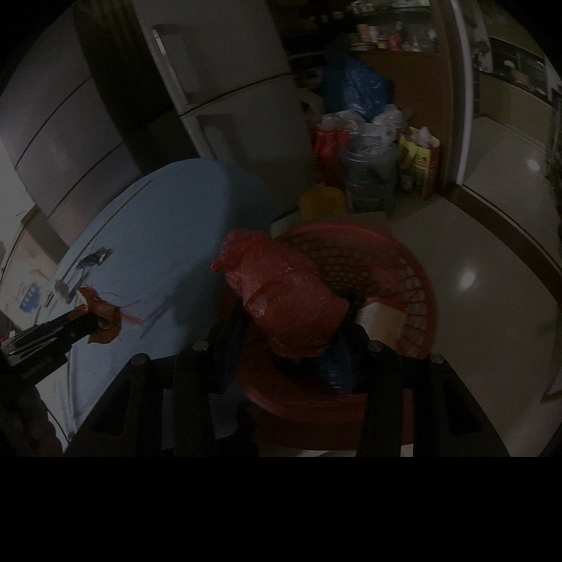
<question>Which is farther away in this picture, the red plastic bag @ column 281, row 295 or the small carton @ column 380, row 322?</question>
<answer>the small carton</answer>
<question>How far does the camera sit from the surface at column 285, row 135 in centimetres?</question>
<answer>95.4 centimetres</answer>
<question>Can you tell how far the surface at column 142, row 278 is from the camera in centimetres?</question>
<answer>26.3 centimetres</answer>
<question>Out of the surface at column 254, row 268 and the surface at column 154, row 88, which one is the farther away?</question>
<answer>the surface at column 154, row 88</answer>
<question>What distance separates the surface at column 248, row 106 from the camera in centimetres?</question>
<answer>79.1 centimetres</answer>
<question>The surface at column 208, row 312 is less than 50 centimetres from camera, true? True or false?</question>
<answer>true</answer>
